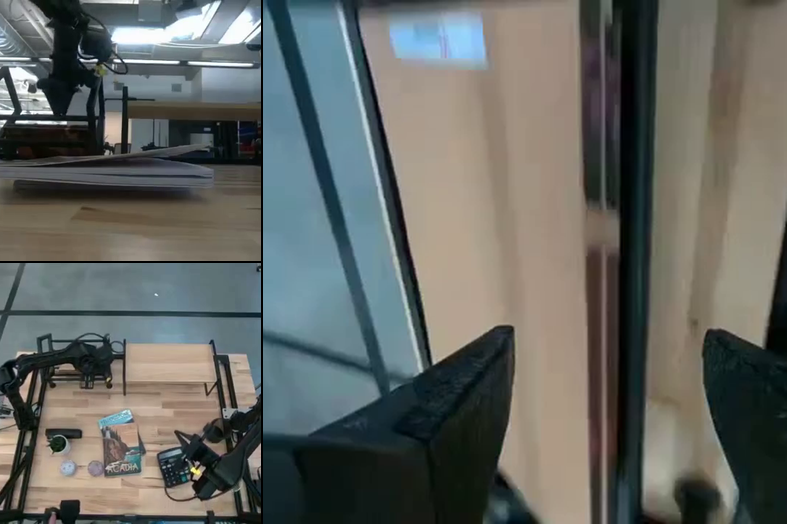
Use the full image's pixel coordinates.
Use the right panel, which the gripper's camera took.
Relative to the camera, is point (x=693, y=457) nearer than point (x=732, y=214)? True or false? -> false
Relative to the camera, is point (x=776, y=81) nearer than point (x=540, y=278)? True or false? -> true
From this vantage point, how far off is point (x=579, y=259) (cm)? Reply in plain English. -> Looks like 23.3 cm.
